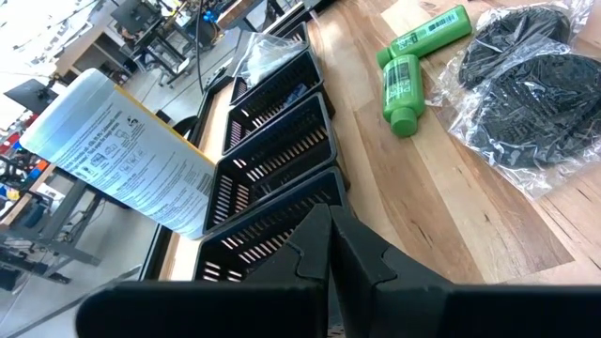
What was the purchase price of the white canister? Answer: The photo cannot show that.
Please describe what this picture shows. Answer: A wooden work surface holds green bottles, black items in clear plastic bags, a row of black slotted baskets and a white labelled canister, with a dark gripper in the foreground and a workspace in the background.
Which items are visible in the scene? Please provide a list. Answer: Green bottles, black baskets, a white canister, bagged black items, a wooden table
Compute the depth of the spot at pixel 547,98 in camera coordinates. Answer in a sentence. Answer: The spot at pixel 547,98 lies at roughly 20.7 cm from the camera.
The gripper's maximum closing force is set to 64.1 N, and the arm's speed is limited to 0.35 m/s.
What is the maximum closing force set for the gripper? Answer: The maximum closing force is set to 64.1 N.
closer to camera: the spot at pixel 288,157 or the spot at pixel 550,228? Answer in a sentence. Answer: Of the spot at pixel 288,157 and the spot at pixel 550,228, nearest the camera position is the spot at pixel 550,228.
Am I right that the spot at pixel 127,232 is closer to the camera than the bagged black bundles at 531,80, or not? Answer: Nope
